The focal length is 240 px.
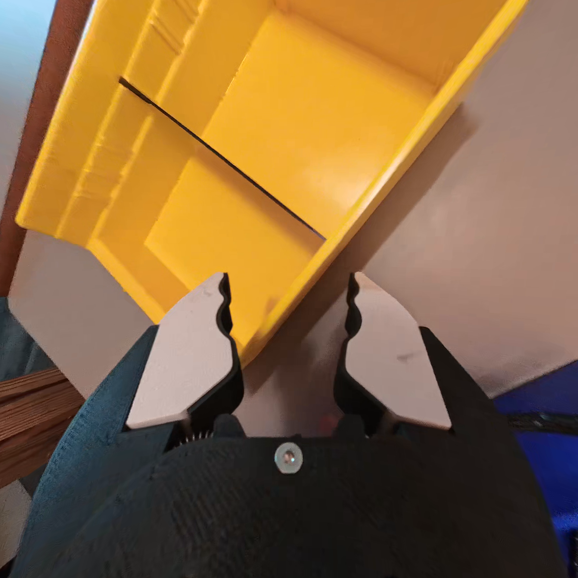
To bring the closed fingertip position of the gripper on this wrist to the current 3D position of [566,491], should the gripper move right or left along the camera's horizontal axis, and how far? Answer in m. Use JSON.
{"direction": "right", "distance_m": 0.107}

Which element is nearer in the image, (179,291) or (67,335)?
(179,291)

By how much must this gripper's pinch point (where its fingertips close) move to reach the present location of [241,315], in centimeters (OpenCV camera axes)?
(-4.7, 3.4, 9.6)

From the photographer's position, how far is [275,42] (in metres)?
0.216

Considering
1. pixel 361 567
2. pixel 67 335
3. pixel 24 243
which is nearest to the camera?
pixel 361 567

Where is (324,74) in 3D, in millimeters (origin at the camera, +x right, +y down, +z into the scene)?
(30, -179, 203)

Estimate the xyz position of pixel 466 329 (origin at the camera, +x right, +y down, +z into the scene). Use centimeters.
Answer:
(13.1, 3.0, 17.9)

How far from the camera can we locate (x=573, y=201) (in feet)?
0.509

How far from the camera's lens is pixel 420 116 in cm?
18.0

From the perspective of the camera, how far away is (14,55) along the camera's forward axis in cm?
31.3

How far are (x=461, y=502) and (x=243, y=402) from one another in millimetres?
232

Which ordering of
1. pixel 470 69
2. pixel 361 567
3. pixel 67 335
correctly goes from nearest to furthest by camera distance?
pixel 361 567, pixel 470 69, pixel 67 335

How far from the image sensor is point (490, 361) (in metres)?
0.175

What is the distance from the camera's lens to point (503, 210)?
168mm

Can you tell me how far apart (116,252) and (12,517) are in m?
2.964

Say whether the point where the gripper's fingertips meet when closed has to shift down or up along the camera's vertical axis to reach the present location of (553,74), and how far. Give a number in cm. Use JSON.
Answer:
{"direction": "up", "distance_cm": 12.9}

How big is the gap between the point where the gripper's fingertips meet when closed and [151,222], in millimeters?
207

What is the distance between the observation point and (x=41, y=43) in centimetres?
29.2

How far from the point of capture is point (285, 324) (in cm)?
22.8

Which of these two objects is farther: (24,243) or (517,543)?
(24,243)

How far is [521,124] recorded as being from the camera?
16.2cm

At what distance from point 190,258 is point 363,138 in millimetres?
198

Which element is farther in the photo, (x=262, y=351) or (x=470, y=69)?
(x=262, y=351)

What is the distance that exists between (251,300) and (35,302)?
36.8cm

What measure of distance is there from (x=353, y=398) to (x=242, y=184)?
0.722ft

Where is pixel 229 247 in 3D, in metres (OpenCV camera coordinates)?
(-0.059, -0.042, 0.242)

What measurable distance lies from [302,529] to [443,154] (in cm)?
22.5
